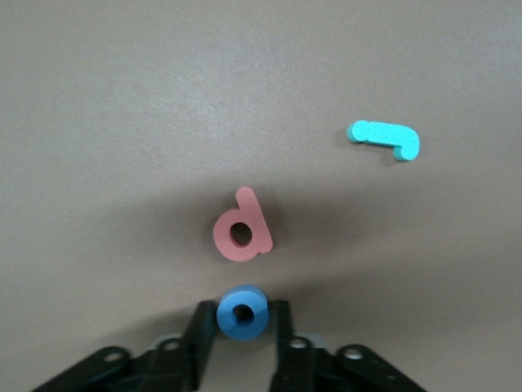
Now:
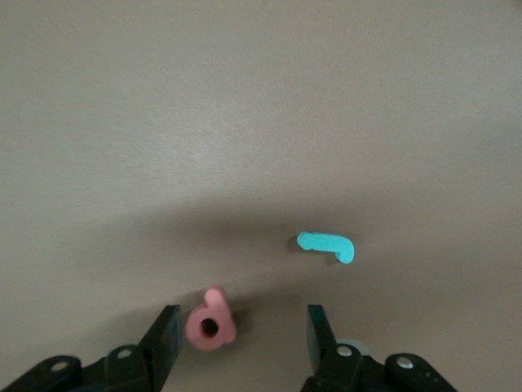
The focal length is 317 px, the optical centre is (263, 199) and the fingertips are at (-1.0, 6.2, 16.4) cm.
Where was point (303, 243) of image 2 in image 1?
[355, 132]
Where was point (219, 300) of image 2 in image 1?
[252, 202]
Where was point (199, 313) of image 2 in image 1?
[228, 215]
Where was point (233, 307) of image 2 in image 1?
[268, 214]
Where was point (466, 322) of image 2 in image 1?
out of view
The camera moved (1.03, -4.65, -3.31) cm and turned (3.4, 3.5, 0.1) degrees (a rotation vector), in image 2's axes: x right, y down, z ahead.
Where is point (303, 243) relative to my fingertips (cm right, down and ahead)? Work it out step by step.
Match in image 1: (355, 132)
Lens distortion: small
With the camera's turn undone = (355, 132) rotated by (-3.4, -3.5, -0.1) degrees = (333, 152)
Parallax in y = 152 - 243 = -91 px
Pixels from centre = 152 - 199 = -47 px
Depth = (focal length * move down - pixels from centre * move ahead) / parallax = (317 * (-4.65) - (-47) * (-3.31)) / (-91) = (-1474.05 - 155.57) / (-91) = -1629.62 / (-91) = 17.9 cm
Right of the camera = (x - centre x) * depth / focal length = (303 - 263) * 17.9 / 317 = 2.3 cm
Down from the camera = (y - centre y) * depth / focal length = (243 - 199) * 17.9 / 317 = 2.5 cm
From the fingertips = (right, down, depth) - fingertips = (2.3, 2.5, 17.9) - (-1.0, 6.2, 16.4) = (3.3, -3.7, 1.5) cm
Would closing now pinch that exact spot? no
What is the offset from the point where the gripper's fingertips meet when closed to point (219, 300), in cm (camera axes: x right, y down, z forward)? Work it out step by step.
Match in image 1: (252, 202)
Lens distortion: small
With the camera's turn undone = (252, 202) rotated by (-3.4, -3.5, -0.1) degrees = (233, 221)
Parallax in y = 221 - 300 = -79 px
Pixels from centre = 221 - 199 = 22 px
Depth = (focal length * move down - pixels from centre * move ahead) / parallax = (317 * (-4.65) - 22 * (-3.31)) / (-79) = (-1474.05 - (-72.82)) / (-79) = -1401.23 / (-79) = 17.7 cm
Right of the camera = (x - centre x) * depth / focal length = (219 - 263) * 17.7 / 317 = -2.5 cm
Down from the camera = (y - centre y) * depth / focal length = (300 - 199) * 17.7 / 317 = 5.6 cm
From the fingertips = (right, down, depth) - fingertips = (-2.5, 5.6, 17.7) - (-1.0, 6.2, 16.4) = (-1.5, -0.6, 1.3) cm
Would closing now pinch that exact spot? maybe
